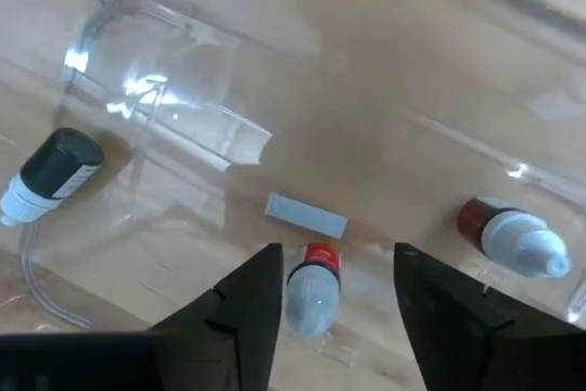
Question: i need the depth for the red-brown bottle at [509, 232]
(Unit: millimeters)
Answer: ~101 mm

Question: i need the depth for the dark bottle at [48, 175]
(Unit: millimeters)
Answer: ~133 mm

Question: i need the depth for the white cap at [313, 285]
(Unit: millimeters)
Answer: ~108 mm

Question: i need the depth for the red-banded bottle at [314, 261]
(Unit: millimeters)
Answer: ~119 mm

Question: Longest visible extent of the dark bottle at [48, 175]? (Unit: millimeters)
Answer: ~51 mm

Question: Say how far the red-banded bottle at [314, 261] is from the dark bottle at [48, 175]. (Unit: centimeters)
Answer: ~10.6 cm

